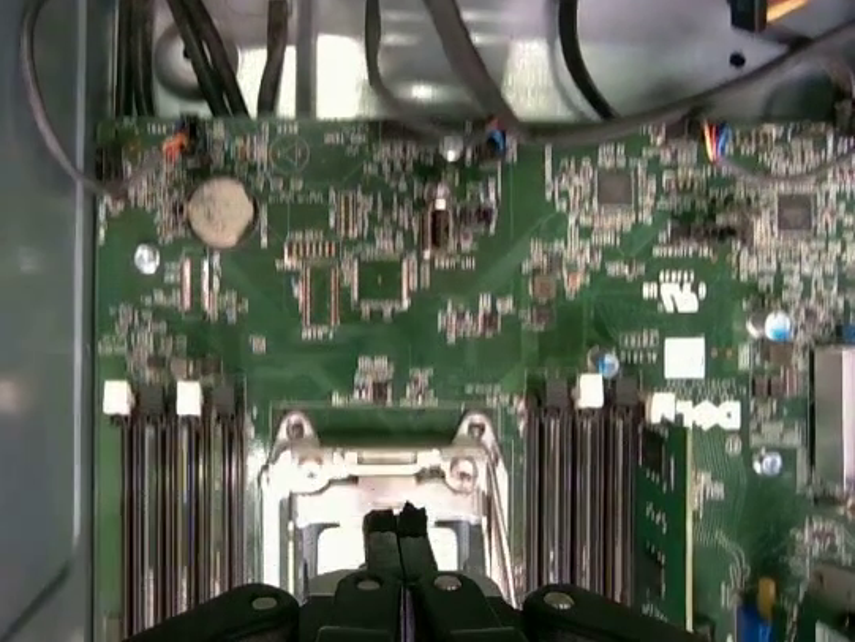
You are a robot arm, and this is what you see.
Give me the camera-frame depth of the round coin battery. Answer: 18.8 cm
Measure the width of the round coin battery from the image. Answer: 2.1 cm
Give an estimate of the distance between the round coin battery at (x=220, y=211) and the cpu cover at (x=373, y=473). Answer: 9.1 cm
